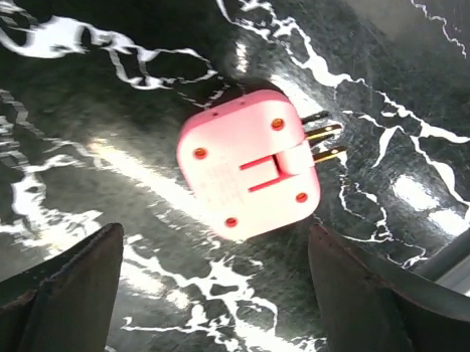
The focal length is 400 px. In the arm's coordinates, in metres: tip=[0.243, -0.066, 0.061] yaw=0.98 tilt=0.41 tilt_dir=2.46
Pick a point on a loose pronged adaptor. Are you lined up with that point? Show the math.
Loose pronged adaptor: pixel (251, 164)
Spot straight below the gripper: (212, 189)
Gap right in the picture: about 0.018 m
Gap up in the picture: about 0.012 m
Picture right, in the arm's axes = (cos(yaw), sin(yaw)) = (cos(0.98), sin(0.98)) = (0.557, 0.830)
Picture up, in the arm's axes = (-sin(yaw), cos(yaw)) = (-0.830, 0.557)
Move = gap right * picture right + gap up * picture up = 0.018 * (0.557, 0.830) + 0.012 * (-0.830, 0.557) = (0.000, 0.022) m
New position = tip + move = (0.243, -0.066) + (0.000, 0.022) = (0.243, -0.044) m
Length of the move = sqrt(0.000^2 + 0.022^2) = 0.022 m
Lined up (within 0.02 m)? 0.022 >= 0.02, so no
